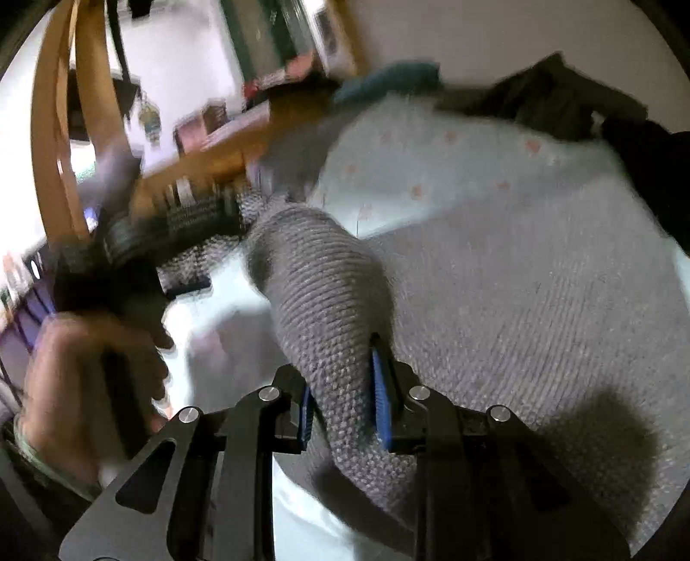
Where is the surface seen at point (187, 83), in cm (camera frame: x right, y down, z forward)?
(-122.1, -151.6, 136.2)

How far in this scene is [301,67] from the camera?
1098 millimetres

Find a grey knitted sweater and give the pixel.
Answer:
(539, 302)

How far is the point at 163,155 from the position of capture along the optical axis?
4.654 ft

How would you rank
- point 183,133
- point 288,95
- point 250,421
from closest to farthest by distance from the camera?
1. point 250,421
2. point 288,95
3. point 183,133

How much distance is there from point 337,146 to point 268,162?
0.185 metres

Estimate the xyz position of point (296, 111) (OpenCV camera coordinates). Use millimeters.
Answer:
(-156, -531, 718)

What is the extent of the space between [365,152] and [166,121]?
1870 millimetres

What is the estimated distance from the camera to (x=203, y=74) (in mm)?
1420

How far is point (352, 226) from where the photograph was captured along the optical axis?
35.9 centimetres

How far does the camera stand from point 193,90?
1.414 m

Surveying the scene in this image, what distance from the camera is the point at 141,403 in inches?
3.91

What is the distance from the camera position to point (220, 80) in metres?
1.513

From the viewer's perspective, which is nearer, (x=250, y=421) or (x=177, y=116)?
(x=250, y=421)

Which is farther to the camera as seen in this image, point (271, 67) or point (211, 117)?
point (271, 67)

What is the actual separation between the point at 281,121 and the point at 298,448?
83.8 centimetres

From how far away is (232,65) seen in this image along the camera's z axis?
1477mm

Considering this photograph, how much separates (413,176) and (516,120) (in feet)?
0.896

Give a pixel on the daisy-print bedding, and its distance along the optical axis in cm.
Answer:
(431,173), 35.8 cm
